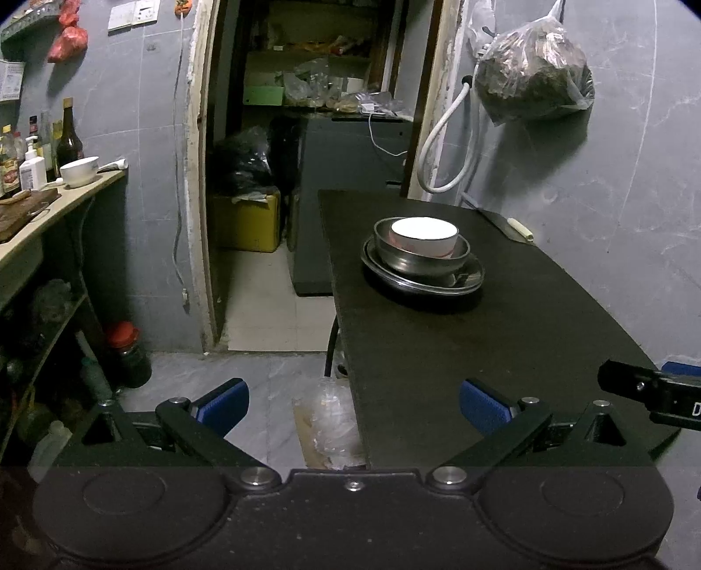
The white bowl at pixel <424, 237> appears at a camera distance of 0.382 meters.
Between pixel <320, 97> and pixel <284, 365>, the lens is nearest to pixel <284, 365>.
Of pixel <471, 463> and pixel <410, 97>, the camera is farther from pixel <410, 97>.
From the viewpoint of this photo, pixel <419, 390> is 0.277 meters away.
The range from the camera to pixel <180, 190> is 0.867 meters.
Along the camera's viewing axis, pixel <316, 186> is 1.327 meters out.
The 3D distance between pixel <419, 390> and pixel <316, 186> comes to 1.213 meters.
